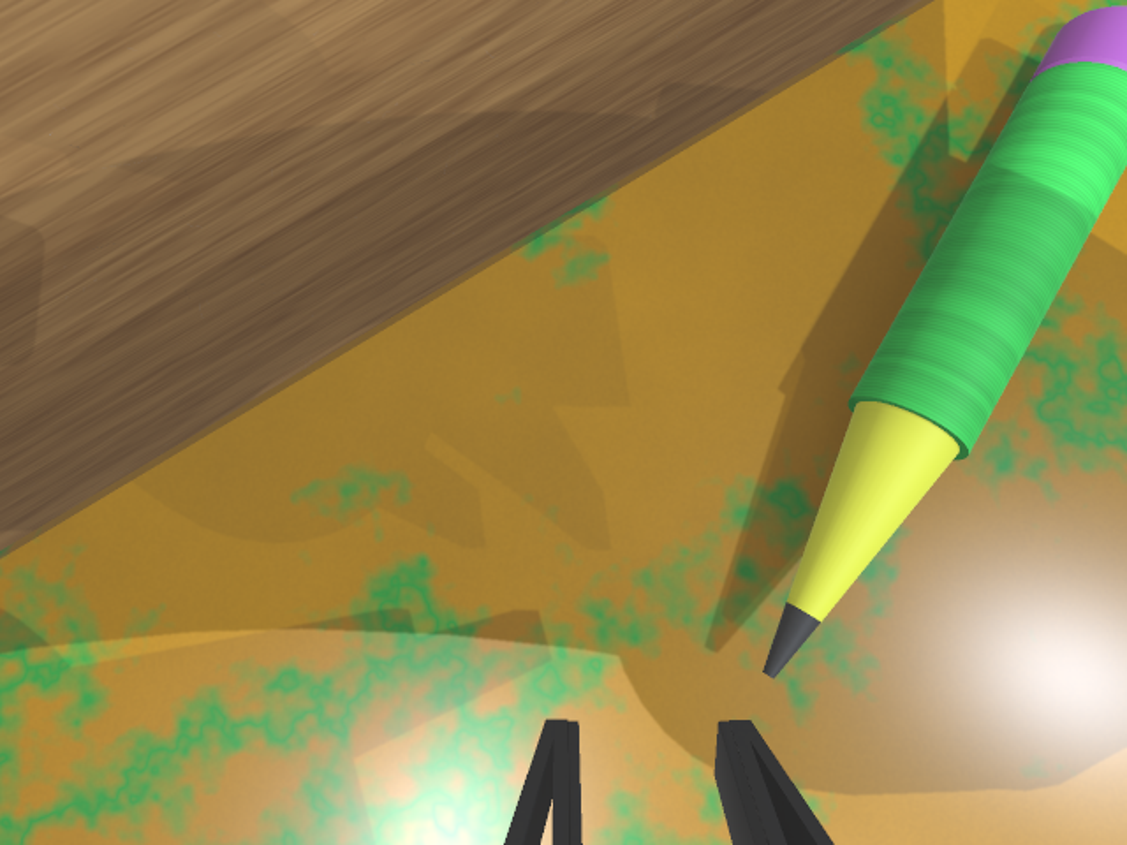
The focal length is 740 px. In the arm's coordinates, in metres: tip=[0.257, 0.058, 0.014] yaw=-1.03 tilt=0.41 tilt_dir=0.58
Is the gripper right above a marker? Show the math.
Marker: at (971, 310)
Going straight down, the gripper lands at: (627, 681)
Error right in the picture ≈ 0.050 m
Error up in the picture ≈ 0.056 m
Picture right, in the arm's axes = (cos(yaw), sin(yaw)) = (cos(-1.03), sin(-1.03)) = (0.515, -0.857)
Picture up, in the arm's axes = (-sin(yaw), cos(yaw)) = (0.857, 0.515)
Move = error right × picture right + error up × picture up = 0.050 × (0.515, -0.857) + 0.056 × (0.857, 0.515) = (0.074, -0.014) m
Goal = tip + move = (0.257, 0.058) + (0.074, -0.014) = (0.331, 0.044) m
Length of the move = √(0.074² + (-0.014)²) = 0.075 m
Lined up (within 0.02 m)? 0.075 ≥ 0.02, so no
